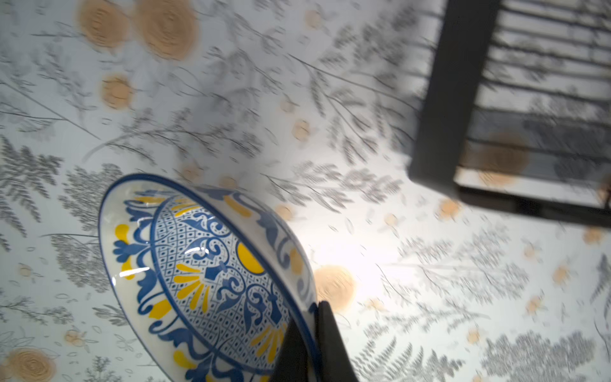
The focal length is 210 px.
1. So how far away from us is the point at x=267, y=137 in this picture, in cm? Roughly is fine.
16 cm.
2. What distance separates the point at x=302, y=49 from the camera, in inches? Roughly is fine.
6 in.
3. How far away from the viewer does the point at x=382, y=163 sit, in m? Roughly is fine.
0.17 m.
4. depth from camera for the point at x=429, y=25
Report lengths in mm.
147 mm.
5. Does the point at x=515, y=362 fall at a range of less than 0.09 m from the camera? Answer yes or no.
No.
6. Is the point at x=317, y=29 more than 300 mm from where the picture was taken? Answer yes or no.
No.
